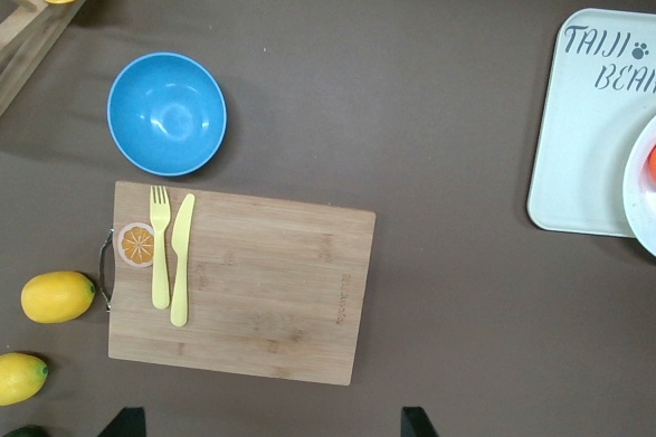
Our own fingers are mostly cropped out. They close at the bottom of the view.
State the lateral offset of the orange at 135,237 with respect to the gripper tips. Give it in cm. A rough figure will do. left by 20
Is the bamboo cutting board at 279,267 on the gripper's line, within 0.8 centimetres? (Y/N) N.
The orange at 135,237: does the gripper go up or down in its camera picture to point straight at it? up
